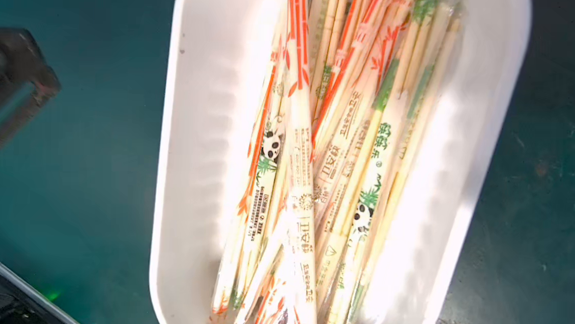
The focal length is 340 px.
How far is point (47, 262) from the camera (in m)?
0.378
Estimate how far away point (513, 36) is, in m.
0.127
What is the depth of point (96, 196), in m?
0.327
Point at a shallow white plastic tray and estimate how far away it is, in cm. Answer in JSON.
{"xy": [225, 8], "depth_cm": 20.4}
